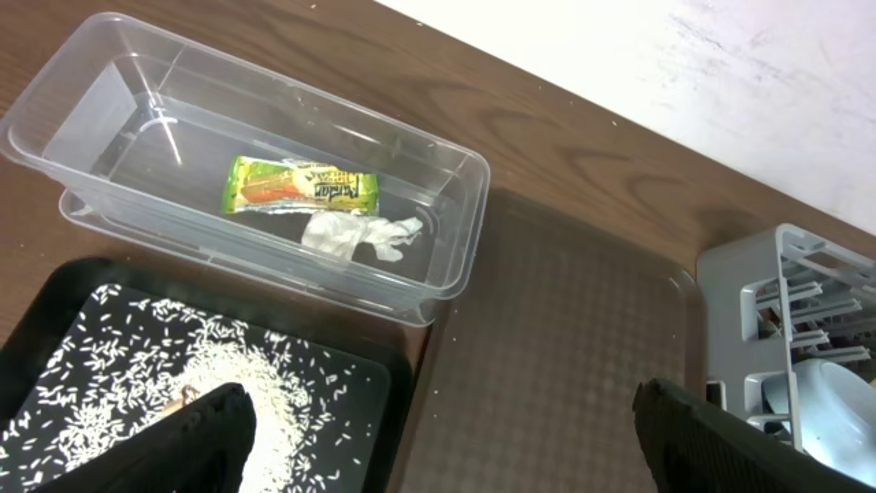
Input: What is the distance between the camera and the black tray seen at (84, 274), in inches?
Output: Approx. 13.5 inches.
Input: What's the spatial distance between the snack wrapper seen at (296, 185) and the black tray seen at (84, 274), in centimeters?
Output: Approx. 17.8 centimeters.
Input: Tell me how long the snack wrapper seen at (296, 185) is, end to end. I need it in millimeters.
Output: Approx. 134 millimeters.
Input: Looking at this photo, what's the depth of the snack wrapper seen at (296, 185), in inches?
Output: Approx. 16.1 inches.
